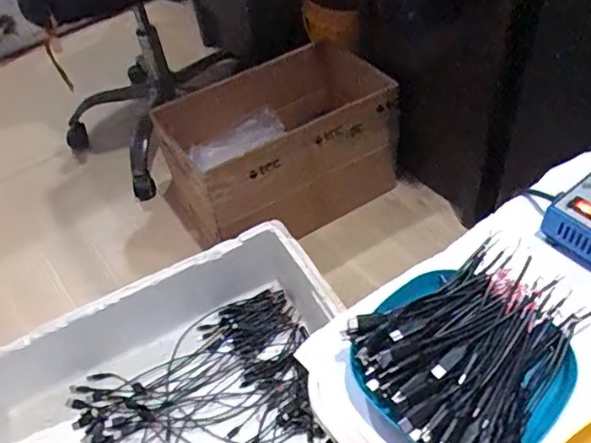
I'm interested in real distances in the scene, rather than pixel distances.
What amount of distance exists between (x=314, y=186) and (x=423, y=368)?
0.776 metres

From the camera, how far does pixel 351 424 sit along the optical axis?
1.324ft

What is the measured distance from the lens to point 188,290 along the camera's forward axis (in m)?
1.013

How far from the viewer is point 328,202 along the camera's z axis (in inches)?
46.83

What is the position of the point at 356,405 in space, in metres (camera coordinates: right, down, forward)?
(0.044, 0.134, 0.408)

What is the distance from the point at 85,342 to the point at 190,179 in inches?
17.87

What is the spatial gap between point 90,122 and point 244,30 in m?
0.510

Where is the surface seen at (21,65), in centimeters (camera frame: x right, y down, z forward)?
(-104.0, -59.3, 212.9)

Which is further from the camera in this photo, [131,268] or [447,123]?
[131,268]

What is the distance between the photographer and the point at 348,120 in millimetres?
1070

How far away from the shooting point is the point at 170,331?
104.5 cm

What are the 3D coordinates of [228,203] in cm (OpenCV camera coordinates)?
(-12.3, -3.4, 103.7)

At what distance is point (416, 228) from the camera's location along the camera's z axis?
123.5cm

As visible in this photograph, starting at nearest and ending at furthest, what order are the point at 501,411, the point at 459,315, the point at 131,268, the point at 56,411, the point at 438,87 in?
1. the point at 501,411
2. the point at 459,315
3. the point at 56,411
4. the point at 438,87
5. the point at 131,268

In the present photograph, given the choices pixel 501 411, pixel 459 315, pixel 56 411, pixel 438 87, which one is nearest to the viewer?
pixel 501 411

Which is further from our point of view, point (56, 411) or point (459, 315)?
point (56, 411)

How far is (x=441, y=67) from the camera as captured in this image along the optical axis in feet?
3.598

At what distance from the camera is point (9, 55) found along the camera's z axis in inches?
80.20

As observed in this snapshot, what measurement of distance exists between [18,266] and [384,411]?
4.069 feet

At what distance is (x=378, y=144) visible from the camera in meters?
1.161

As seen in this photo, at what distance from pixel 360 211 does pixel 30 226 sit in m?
0.854

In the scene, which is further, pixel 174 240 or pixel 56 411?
pixel 174 240

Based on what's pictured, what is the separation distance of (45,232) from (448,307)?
4.307 feet
